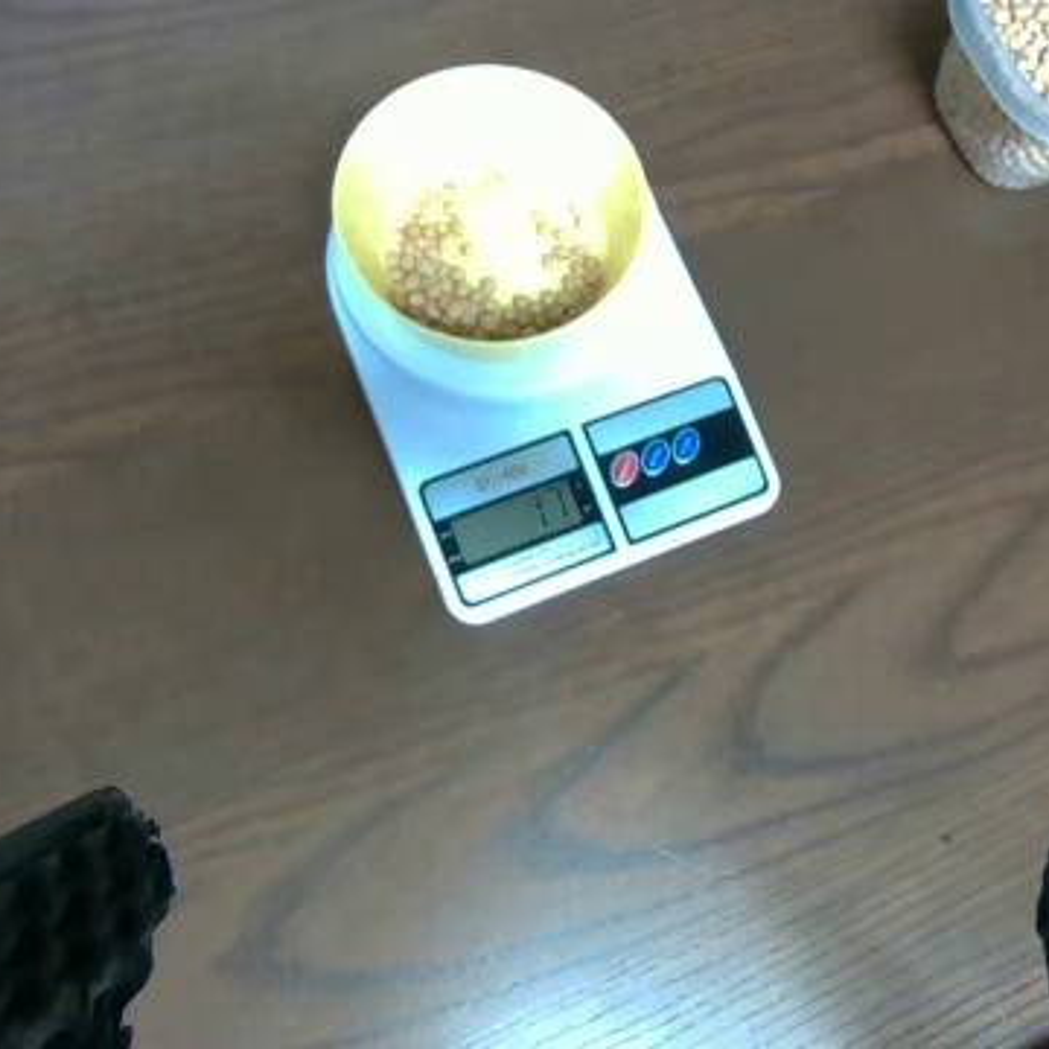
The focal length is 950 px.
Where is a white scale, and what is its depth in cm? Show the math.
Position in the image: (578, 476)
Opposite edges: (383, 438), (706, 312)
Apparent span = √((706 − 383)² + (438 − 312)²) = 347 px
Real span ≈ 15.0 cm
Distance from the camera = focal length × real span / apparent span = 950 × 15.0 / 347 = 41.1 cm
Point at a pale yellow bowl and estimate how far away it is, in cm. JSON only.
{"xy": [473, 120], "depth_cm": 38.0}
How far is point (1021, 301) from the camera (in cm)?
46.5
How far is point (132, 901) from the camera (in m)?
0.09
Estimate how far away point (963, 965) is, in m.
0.38
